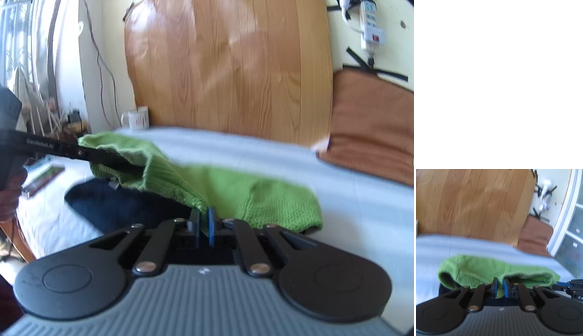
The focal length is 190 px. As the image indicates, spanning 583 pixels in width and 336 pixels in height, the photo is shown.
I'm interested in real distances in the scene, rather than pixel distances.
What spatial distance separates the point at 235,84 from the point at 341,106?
32.4cm

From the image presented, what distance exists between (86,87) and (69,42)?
13.24 inches

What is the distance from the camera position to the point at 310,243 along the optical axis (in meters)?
0.068

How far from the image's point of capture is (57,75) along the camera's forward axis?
2.710 ft

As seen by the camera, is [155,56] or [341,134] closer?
[341,134]

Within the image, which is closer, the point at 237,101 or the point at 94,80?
the point at 237,101

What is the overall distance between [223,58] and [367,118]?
1.530 ft

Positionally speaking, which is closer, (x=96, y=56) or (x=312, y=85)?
(x=312, y=85)

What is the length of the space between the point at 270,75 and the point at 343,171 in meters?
0.324

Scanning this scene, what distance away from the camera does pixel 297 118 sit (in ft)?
1.637

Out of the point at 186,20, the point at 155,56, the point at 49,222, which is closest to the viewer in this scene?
the point at 49,222

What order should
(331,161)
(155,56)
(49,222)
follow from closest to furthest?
(49,222)
(331,161)
(155,56)

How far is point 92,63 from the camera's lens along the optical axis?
739mm

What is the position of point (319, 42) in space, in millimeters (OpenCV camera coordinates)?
(296, -331, 356)

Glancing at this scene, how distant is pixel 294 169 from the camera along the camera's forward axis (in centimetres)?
39.7

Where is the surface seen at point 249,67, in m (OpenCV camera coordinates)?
(0.126, -0.300, 0.502)

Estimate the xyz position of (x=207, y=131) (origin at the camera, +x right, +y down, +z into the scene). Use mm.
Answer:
(8, -132, 675)

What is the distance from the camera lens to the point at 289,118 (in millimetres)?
511

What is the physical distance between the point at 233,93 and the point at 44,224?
613 mm

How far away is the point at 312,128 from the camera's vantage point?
48.4cm

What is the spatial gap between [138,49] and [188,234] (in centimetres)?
79.7

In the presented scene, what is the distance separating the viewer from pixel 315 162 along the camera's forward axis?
420mm

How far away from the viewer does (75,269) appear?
47 mm
